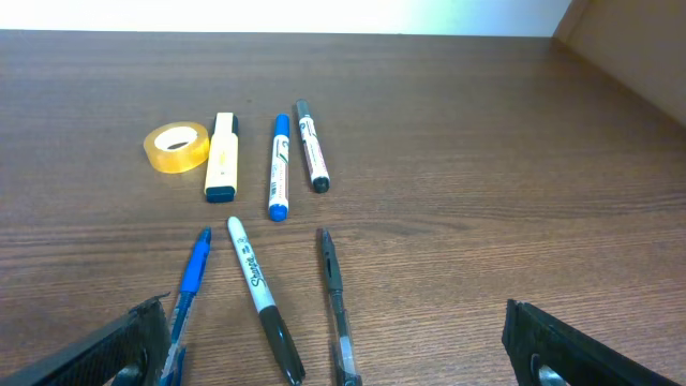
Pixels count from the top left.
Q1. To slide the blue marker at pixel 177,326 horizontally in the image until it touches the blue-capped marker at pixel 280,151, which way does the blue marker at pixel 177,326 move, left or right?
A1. Right

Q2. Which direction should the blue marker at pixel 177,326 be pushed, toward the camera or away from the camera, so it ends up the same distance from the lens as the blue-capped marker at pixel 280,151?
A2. Away from the camera

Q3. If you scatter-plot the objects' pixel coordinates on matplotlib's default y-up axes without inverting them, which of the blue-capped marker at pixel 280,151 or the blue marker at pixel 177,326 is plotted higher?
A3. The blue marker

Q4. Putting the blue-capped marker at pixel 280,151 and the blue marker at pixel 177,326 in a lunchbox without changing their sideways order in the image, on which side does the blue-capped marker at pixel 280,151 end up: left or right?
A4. Right

